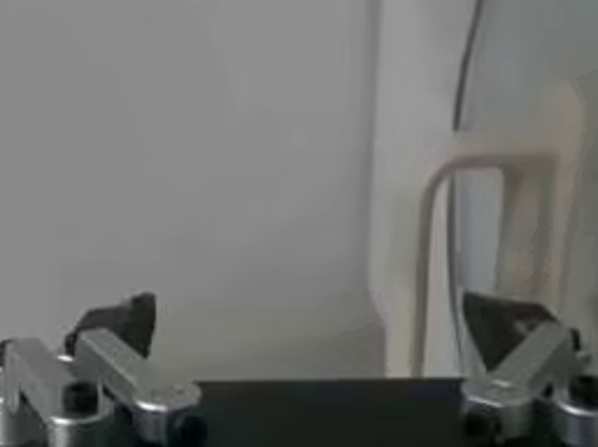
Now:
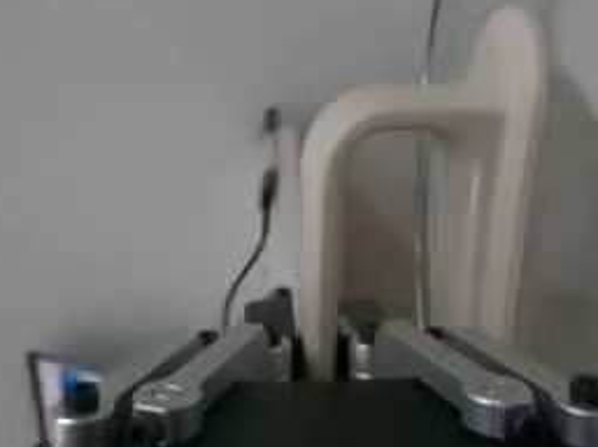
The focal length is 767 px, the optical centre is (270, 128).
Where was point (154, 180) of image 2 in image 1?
out of view
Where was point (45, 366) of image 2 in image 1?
out of view
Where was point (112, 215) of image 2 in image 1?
out of view
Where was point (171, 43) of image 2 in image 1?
out of view
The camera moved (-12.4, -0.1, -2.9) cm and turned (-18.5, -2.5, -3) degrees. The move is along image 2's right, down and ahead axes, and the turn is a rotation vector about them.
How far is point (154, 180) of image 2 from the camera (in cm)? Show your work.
Match in image 1: out of view, so can't triangulate
Depth by eye ≈ 67.7 cm
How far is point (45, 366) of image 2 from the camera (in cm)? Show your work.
Match in image 1: out of view, so can't triangulate
Depth by eye ≈ 79.2 cm
